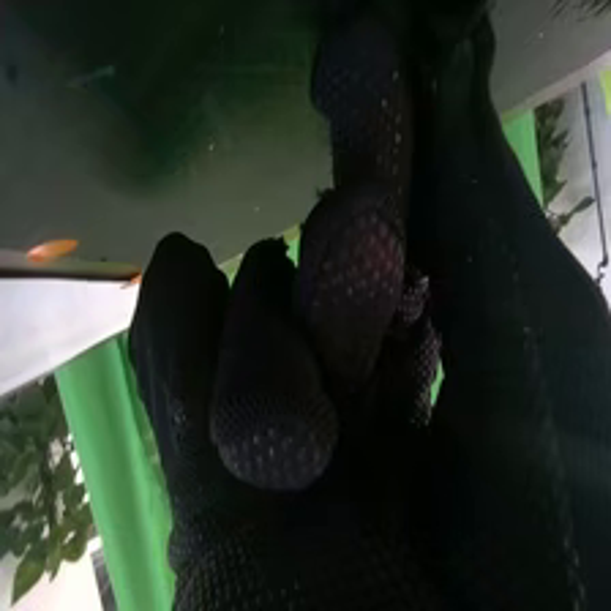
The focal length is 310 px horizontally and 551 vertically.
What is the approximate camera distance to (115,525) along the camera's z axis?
4.044 feet

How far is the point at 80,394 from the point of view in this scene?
1.23 metres

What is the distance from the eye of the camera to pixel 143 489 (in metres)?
1.26

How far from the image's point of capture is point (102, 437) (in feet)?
4.04

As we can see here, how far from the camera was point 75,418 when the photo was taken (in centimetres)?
122.1
